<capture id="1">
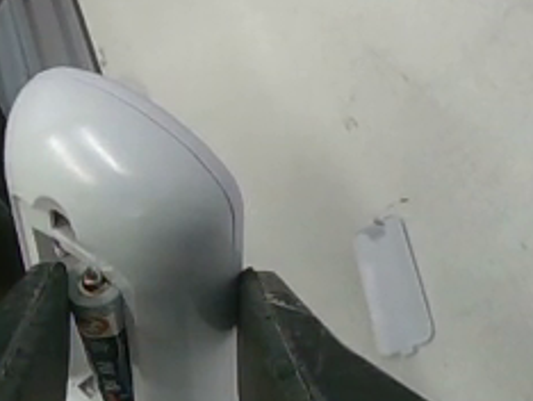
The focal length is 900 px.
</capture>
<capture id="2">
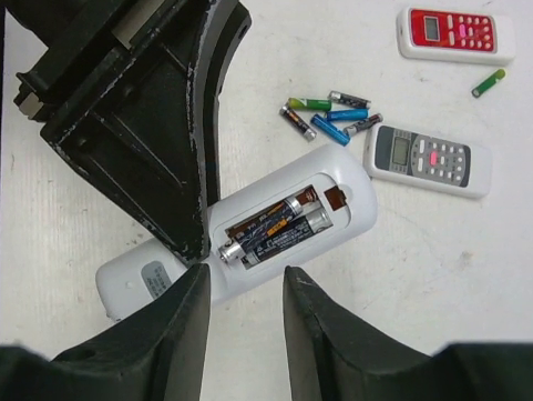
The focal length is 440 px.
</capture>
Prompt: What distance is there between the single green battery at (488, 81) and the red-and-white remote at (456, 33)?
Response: approx. 2.5 inches

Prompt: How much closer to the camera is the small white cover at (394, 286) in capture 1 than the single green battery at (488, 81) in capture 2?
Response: 3.1 inches

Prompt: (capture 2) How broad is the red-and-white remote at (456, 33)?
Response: approx. 2.1 inches

